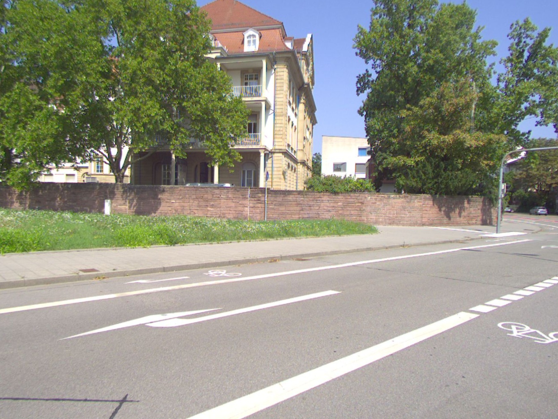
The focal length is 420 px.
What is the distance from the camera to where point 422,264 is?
11851 mm

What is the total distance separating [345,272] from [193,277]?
356 cm

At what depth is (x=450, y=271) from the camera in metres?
10.7

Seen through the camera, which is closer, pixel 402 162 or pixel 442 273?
pixel 442 273

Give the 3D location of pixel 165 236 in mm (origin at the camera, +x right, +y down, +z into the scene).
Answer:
(-3600, 830, 13068)

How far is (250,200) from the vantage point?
29287mm

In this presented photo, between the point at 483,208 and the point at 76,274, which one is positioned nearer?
the point at 76,274

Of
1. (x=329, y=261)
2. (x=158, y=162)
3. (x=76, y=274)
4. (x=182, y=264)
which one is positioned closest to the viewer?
(x=76, y=274)

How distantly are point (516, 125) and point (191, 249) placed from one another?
3126 centimetres

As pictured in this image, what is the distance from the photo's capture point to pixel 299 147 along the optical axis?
173ft

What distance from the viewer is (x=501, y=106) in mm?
35040

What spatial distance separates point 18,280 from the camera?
7.22 m

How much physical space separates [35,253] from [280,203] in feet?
67.6

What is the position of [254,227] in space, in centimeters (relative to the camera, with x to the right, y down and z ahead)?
(-104, 74, 1785)

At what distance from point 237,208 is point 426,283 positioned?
21412mm

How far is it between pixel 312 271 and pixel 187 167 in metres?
35.0

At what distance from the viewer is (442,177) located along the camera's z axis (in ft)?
106

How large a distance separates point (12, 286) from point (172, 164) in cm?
3414

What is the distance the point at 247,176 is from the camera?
42.6m

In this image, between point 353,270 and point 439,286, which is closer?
point 439,286

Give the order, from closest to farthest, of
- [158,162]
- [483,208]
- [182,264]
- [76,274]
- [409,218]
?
1. [76,274]
2. [182,264]
3. [409,218]
4. [483,208]
5. [158,162]

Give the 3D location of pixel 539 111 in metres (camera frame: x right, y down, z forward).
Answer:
(18.81, -6.85, 33.22)

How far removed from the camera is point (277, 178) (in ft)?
137
